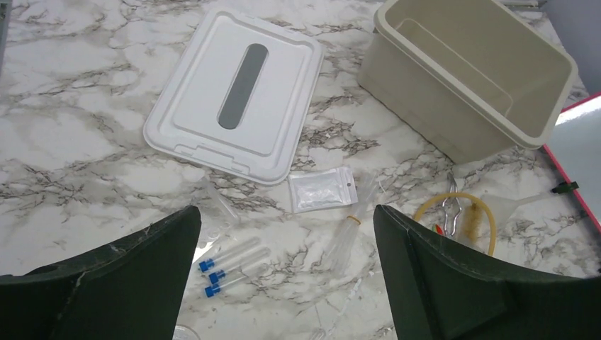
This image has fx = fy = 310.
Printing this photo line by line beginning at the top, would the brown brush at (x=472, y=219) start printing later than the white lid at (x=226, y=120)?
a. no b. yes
b
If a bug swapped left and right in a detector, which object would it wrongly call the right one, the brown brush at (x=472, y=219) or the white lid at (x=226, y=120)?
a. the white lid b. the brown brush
a
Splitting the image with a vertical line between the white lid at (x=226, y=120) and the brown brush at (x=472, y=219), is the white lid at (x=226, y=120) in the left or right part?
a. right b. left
b
